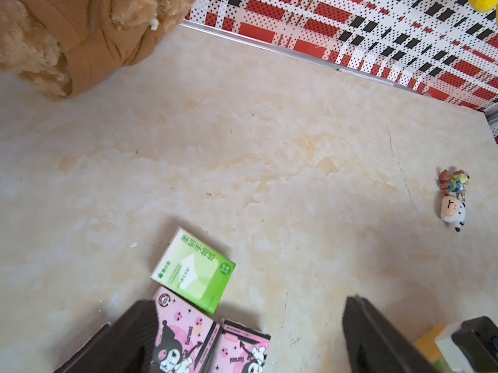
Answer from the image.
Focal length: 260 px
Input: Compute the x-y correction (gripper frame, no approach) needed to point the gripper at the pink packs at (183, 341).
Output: Left 6.2 centimetres / down 16.3 centimetres
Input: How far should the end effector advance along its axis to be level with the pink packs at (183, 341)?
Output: ~8.7 centimetres
